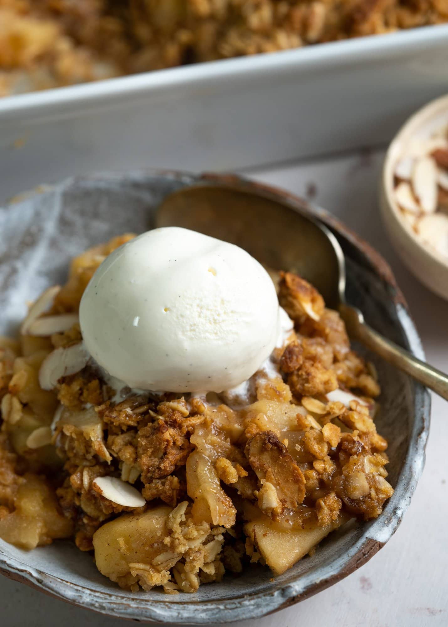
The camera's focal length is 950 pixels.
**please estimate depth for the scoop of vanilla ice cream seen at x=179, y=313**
9.7 inches

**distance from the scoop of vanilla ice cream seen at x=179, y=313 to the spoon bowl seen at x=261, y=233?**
3.1 inches

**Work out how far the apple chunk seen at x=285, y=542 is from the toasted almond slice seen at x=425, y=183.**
5.8 inches

